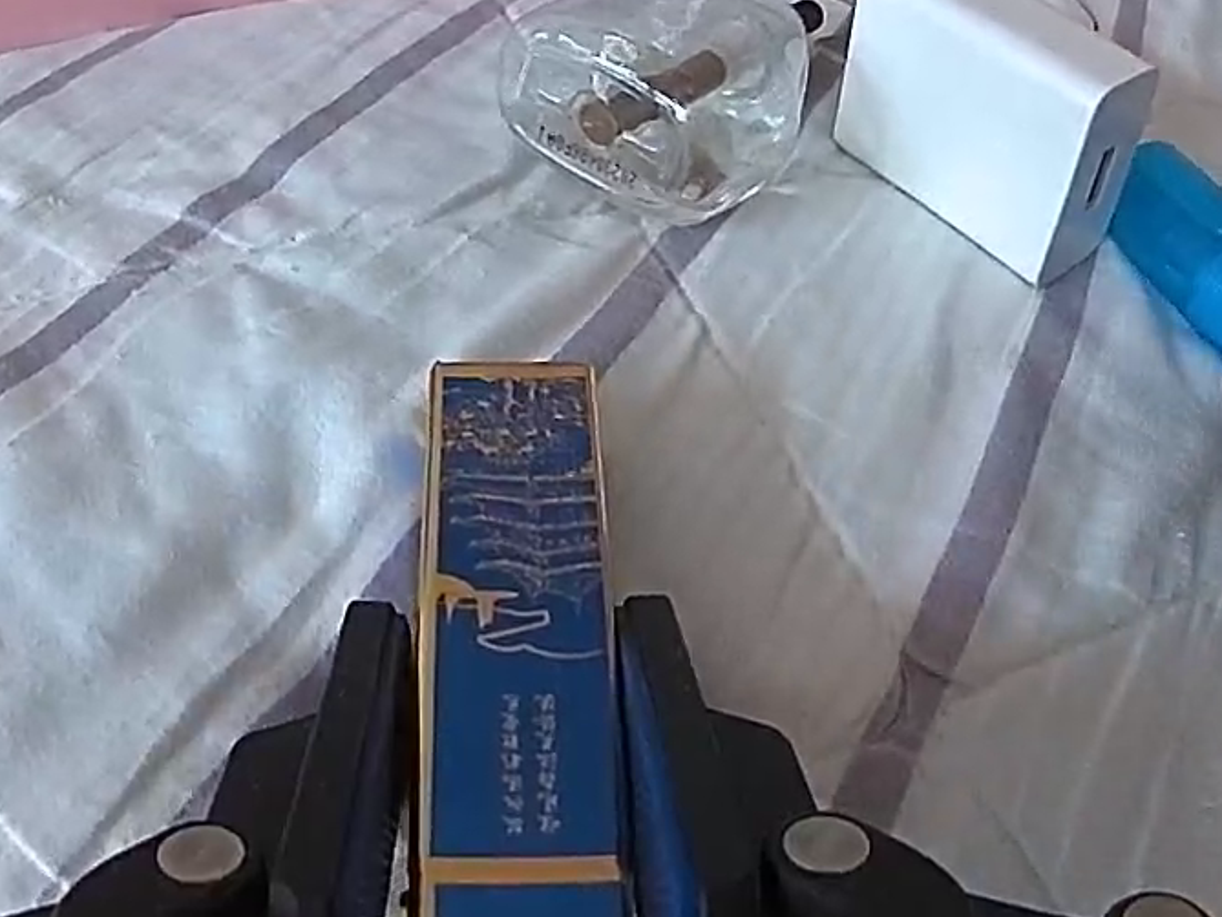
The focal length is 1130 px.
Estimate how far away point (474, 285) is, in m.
0.166
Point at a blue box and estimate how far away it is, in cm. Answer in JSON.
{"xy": [514, 888], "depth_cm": 8.9}
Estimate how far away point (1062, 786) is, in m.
0.107
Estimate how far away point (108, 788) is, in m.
0.109
